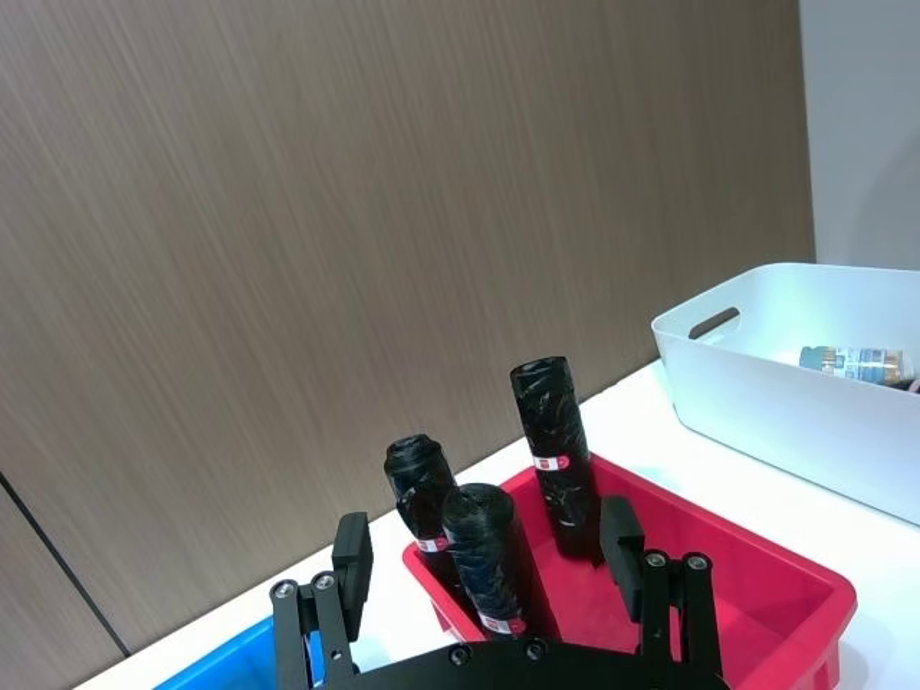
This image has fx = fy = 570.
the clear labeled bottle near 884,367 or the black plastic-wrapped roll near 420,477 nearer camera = The black plastic-wrapped roll
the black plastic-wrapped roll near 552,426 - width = 4.4 cm
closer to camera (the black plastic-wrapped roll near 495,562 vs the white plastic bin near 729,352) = The black plastic-wrapped roll
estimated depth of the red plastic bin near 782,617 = 33.9 cm
